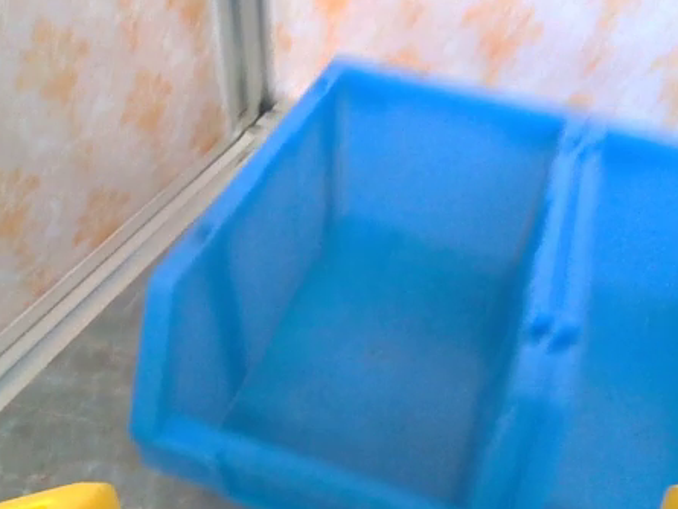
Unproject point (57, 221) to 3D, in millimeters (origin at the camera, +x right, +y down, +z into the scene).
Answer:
(-195, -22, 431)

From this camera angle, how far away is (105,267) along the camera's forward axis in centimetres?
40.4

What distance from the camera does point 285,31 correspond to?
545mm

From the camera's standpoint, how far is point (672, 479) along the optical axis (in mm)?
290

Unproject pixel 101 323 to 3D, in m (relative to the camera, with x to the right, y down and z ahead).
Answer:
(-0.140, 0.041, 0.362)

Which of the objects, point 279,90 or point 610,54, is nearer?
point 610,54

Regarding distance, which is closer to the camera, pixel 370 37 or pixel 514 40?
pixel 514 40

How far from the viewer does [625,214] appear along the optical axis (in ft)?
1.15

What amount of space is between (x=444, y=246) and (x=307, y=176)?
11.9 cm

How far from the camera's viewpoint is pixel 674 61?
417 mm

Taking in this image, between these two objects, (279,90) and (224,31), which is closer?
(224,31)

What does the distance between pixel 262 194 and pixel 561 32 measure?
0.933 feet

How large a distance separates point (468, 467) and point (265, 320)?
13.4 centimetres

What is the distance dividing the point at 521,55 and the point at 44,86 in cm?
33.5

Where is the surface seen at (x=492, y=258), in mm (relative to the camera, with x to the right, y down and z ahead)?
(105, 3, 404)

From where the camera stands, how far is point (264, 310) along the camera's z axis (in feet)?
1.08

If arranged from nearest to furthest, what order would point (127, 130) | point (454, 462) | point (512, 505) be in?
point (512, 505), point (454, 462), point (127, 130)

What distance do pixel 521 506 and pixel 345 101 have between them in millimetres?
252

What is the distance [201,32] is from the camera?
51.3 cm

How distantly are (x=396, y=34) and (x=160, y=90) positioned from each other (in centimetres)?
19.5

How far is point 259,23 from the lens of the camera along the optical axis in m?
0.54

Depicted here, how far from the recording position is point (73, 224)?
446mm

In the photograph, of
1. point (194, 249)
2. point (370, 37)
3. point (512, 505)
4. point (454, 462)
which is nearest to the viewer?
point (512, 505)
